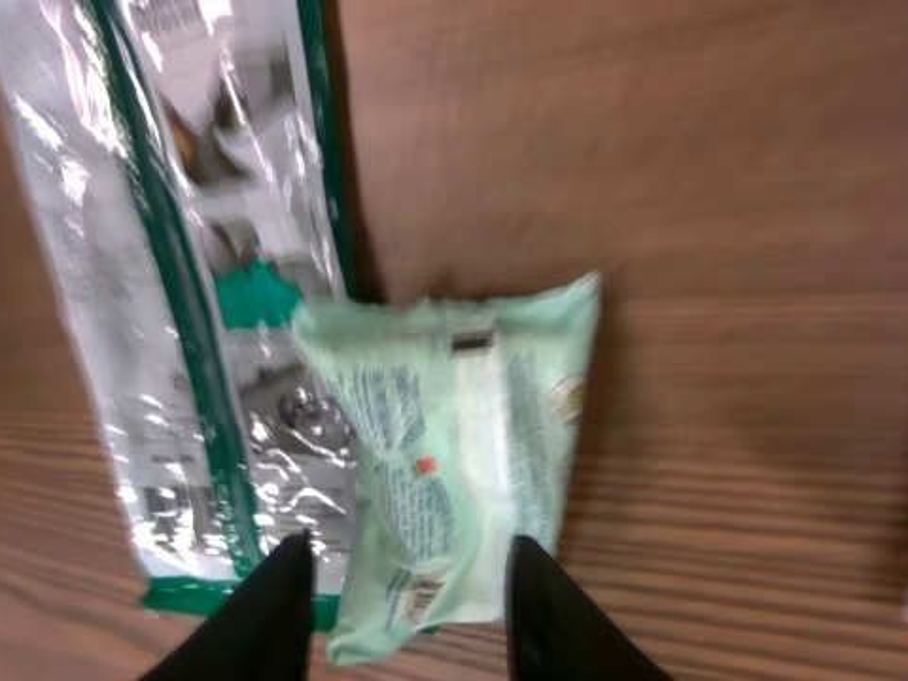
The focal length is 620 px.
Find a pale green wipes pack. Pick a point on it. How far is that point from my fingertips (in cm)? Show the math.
Where the fingertips would meet: at (409, 564), depth ≈ 9.5 cm
Pale green wipes pack: at (451, 377), depth ≈ 15.4 cm
Ahead = object depth - fingertip depth = 15.4 - 9.5 = 5.9 cm
Right of the fingertips ≈ 1.0 cm
Down from the fingertips ≈ -2.5 cm
Straight-line distance = sqrt(ahead^2 + right^2 + down^2) = sqrt(5.9^2 + 1.0^2 + (-2.5)^2) = 6.5 cm
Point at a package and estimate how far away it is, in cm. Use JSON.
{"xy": [165, 97], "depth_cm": 19.1}
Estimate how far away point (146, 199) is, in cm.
20.6
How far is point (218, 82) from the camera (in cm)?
18.1
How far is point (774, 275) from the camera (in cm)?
15.4
